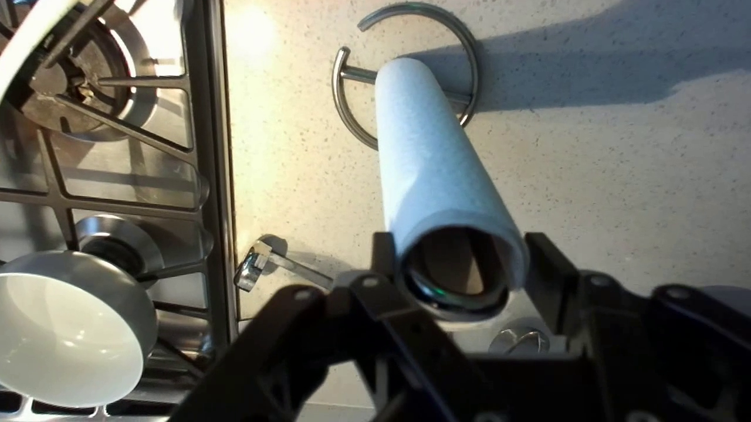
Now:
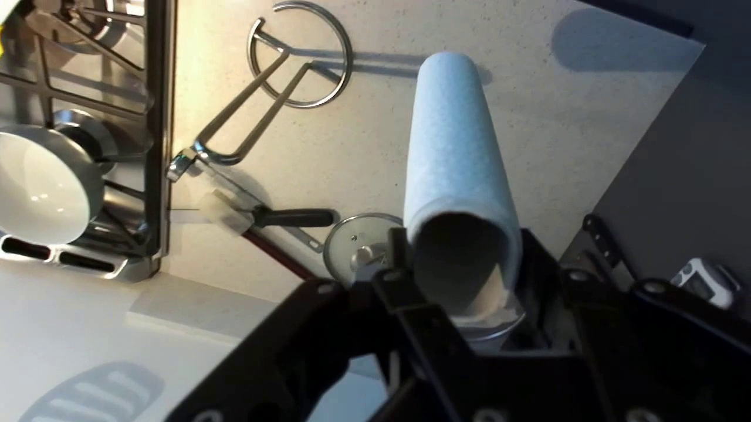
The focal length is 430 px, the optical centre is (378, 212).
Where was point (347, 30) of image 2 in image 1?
[472, 39]
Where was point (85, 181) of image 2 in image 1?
[130, 312]
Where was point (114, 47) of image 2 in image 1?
[144, 124]
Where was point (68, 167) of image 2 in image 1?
[104, 299]
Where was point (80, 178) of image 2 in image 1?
[122, 310]
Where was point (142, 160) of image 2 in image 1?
[201, 269]
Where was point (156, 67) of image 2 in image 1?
[208, 143]
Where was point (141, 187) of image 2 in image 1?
[202, 303]
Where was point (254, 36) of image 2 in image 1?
[340, 75]
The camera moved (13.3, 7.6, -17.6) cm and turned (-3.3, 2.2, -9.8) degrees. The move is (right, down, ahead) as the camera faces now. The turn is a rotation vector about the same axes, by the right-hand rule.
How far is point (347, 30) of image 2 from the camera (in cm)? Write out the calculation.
Same point in image 1: (472, 39)
Lens distortion: small
Corrected for the turn = (472, 39) rotated by (3.3, -2.2, 9.8) degrees = (487, 29)
Disparity in x = 487 − 347 = 140 px
Pixels from centre = 487 − 378 = 109 px
Depth = (focal length × move right − pixels from centre × move ahead) ÷ disparity = (430 × 13.3 − 109 × (-17.6)) ÷ 140 = (5719 − (-1918.4)) ÷ 140 = 7637.4 ÷ 140 = 54.6 cm
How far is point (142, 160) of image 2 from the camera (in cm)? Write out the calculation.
Same point in image 1: (201, 269)
Lens distortion: small
Corrected for the turn = (201, 269) rotated by (3.3, -2.2, 9.8) degrees = (177, 212)
Disparity in y = 212 − 160 = 52 px
Pixels from centre = 212 − 212 = 0 px
Depth = (focal length × move down − pixels from centre × move ahead) ÷ disparity = (430 × 7.6 − 0 × (-17.6)) ÷ 52 = (3268 − 0) ÷ 52 = 3268 ÷ 52 = 62.8 cm
